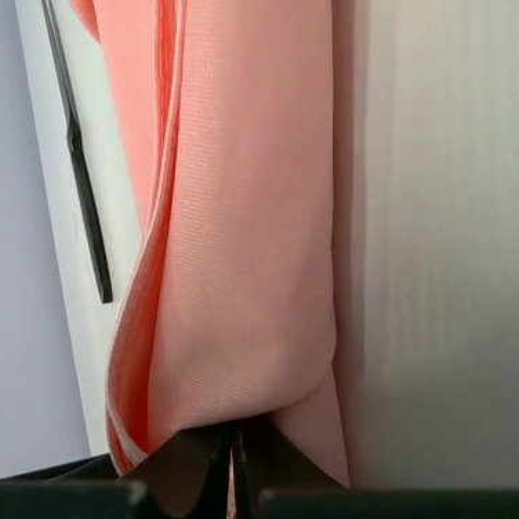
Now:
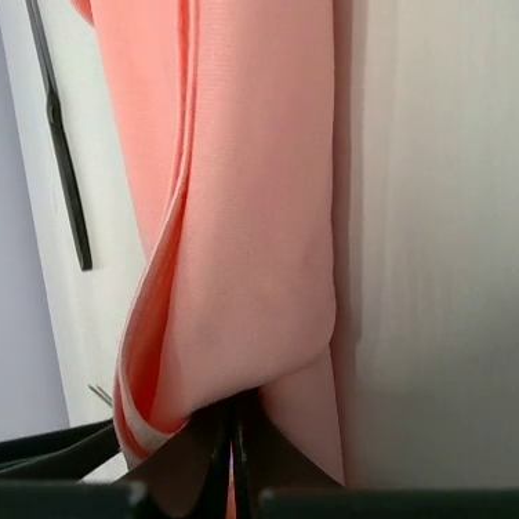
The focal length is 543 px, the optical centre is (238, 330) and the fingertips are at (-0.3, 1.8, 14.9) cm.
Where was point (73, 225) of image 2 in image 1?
[93, 256]
